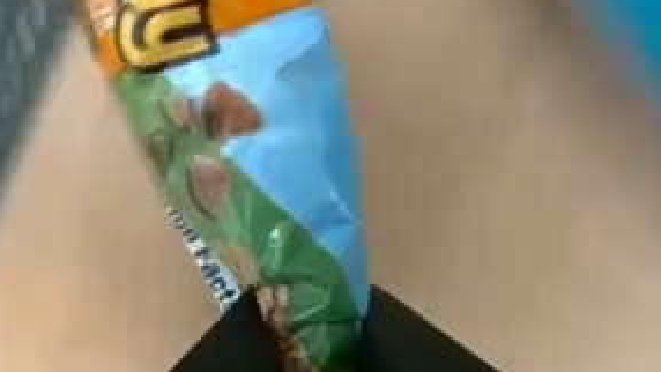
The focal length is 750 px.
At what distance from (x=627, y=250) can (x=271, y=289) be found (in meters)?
0.074

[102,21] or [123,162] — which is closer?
[102,21]

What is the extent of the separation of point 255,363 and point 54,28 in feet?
0.242

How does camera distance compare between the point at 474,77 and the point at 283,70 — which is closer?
the point at 283,70

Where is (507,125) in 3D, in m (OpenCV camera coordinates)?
(0.029, -0.010, 0.132)

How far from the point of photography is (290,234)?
8.9 cm

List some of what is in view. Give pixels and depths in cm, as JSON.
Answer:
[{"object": "orange-and-blue foil Chewy bar", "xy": [213, 68], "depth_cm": 9.1}]

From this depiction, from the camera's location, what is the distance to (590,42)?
0.434 feet

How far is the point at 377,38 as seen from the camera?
128 mm

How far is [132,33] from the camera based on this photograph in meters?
0.095

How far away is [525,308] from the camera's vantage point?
13.7 centimetres

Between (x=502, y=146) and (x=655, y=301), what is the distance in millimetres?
38

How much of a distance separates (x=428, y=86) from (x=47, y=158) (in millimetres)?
66

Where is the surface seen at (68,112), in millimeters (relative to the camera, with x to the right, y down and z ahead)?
(-45, -13, 123)

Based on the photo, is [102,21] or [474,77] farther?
[474,77]

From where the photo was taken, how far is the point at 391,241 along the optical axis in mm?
133

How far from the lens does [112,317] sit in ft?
0.422

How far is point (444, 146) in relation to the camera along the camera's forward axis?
0.432 feet
